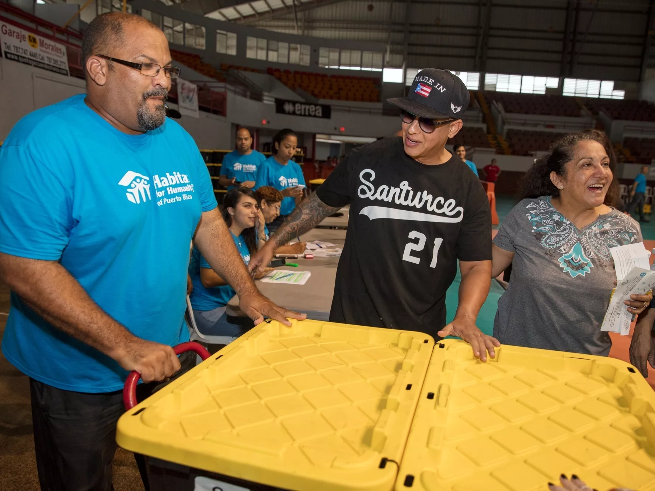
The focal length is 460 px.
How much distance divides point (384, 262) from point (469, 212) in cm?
40

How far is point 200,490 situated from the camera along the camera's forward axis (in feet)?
3.10

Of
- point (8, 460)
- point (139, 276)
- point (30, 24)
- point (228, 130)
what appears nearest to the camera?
point (139, 276)

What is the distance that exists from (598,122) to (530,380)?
86.9 feet

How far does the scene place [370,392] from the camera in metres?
1.13

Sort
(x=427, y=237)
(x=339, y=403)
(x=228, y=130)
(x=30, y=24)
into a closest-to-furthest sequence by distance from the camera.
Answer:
(x=339, y=403)
(x=427, y=237)
(x=30, y=24)
(x=228, y=130)

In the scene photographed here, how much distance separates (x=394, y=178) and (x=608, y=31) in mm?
27761

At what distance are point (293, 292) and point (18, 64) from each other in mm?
7795

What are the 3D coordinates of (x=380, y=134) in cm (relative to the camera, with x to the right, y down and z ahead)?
(242, -503, 2085)

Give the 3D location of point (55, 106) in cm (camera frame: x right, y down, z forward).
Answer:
(-81, -41, 139)

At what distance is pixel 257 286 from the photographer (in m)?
3.05

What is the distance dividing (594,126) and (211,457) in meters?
26.0

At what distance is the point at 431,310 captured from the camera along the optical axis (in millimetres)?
1972

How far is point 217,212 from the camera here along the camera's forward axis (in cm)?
184

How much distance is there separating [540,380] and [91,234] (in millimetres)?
1326

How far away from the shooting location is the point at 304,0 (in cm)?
2448

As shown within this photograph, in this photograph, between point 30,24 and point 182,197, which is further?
point 30,24

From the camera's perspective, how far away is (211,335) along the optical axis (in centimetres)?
306

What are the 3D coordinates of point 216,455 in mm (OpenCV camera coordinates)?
(-209, 395, 871)

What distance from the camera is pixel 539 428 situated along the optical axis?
1.03 meters

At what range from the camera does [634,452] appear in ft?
3.18

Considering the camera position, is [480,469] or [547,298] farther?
[547,298]

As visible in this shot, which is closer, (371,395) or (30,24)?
(371,395)
